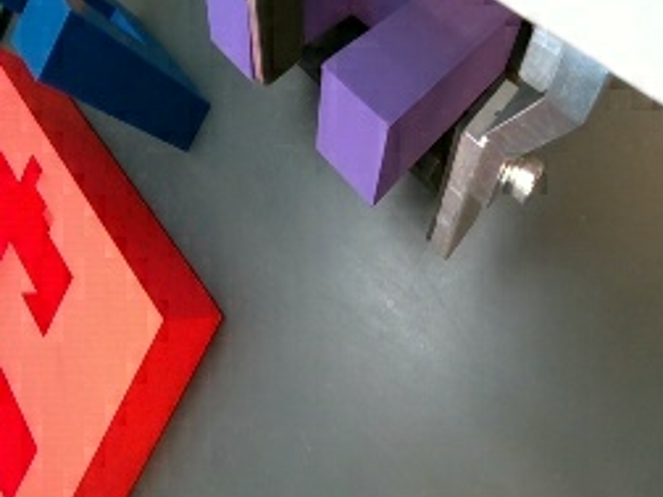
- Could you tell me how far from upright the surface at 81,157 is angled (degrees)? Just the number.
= 0
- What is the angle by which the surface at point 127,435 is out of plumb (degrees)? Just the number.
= 1
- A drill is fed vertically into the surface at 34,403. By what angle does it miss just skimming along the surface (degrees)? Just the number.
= 89
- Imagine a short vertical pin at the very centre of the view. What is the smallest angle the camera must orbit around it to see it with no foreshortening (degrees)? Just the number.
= 68
